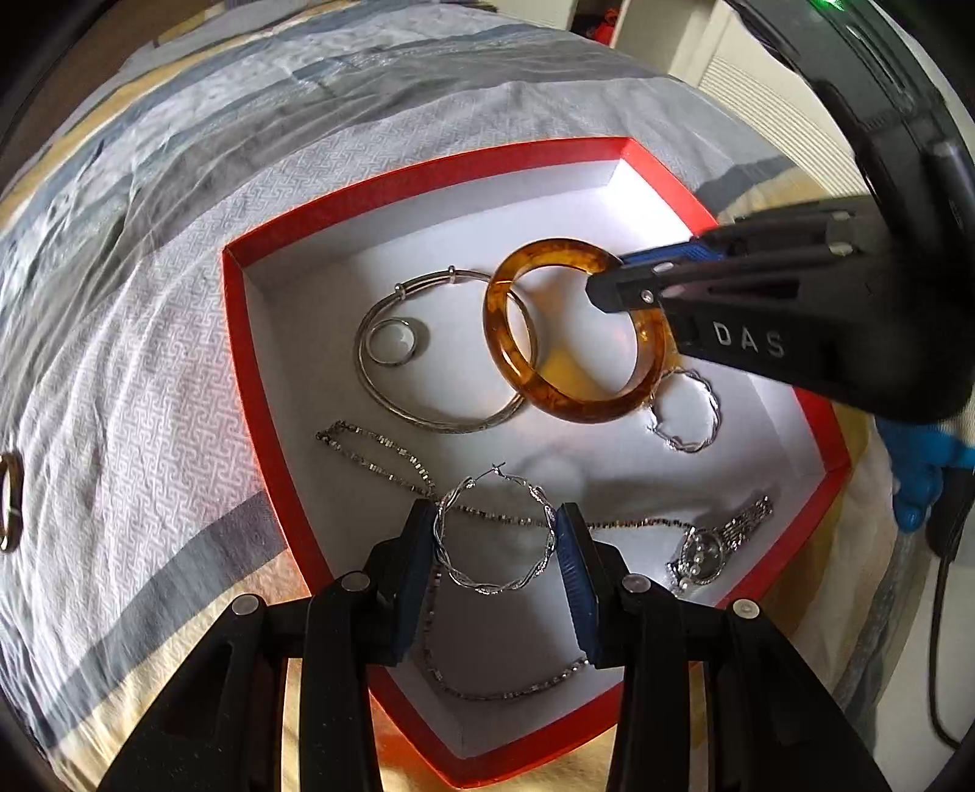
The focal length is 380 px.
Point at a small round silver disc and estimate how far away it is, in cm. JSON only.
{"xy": [390, 339], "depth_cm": 13.8}
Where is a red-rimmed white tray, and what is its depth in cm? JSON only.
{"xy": [303, 279], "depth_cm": 13.9}
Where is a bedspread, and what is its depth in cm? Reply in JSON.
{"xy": [225, 155], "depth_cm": 17.8}
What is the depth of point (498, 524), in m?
0.125
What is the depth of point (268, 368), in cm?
11.4
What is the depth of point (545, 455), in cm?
13.4
